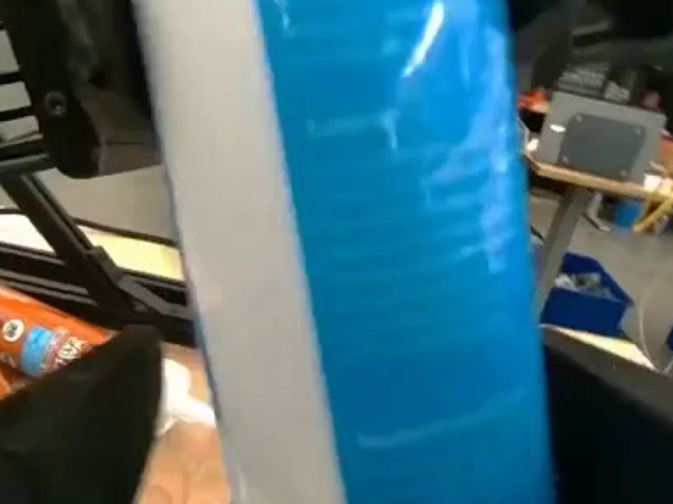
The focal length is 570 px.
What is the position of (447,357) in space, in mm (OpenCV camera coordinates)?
(13, 12, 68)

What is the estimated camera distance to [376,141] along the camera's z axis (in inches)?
2.45

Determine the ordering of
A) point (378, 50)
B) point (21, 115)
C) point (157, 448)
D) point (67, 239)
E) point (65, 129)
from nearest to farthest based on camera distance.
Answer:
point (378, 50)
point (65, 129)
point (21, 115)
point (157, 448)
point (67, 239)

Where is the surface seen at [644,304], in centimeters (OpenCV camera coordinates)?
(142.7, 24.6, 279.9)

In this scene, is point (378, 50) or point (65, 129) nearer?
point (378, 50)

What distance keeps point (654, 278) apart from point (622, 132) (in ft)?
5.07

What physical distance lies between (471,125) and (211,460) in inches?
13.19

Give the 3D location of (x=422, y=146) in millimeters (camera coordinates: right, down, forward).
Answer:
(9, -12, 64)

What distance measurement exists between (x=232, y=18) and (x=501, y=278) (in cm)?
4.3

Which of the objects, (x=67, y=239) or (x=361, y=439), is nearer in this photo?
(x=361, y=439)

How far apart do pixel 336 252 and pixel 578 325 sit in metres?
2.84

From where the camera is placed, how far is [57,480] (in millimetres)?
62

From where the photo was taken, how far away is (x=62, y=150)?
0.368ft

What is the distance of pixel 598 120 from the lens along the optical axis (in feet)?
6.26

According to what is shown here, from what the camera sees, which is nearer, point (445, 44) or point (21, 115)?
point (445, 44)

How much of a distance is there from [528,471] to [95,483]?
56 millimetres

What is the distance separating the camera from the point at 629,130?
6.228 feet

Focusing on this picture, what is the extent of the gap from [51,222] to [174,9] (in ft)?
1.36

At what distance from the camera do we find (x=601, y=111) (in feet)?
6.23

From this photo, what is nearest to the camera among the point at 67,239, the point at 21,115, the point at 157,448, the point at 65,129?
the point at 65,129

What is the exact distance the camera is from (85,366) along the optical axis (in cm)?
7.8

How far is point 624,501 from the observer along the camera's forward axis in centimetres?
7.8

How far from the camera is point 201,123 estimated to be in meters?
0.06
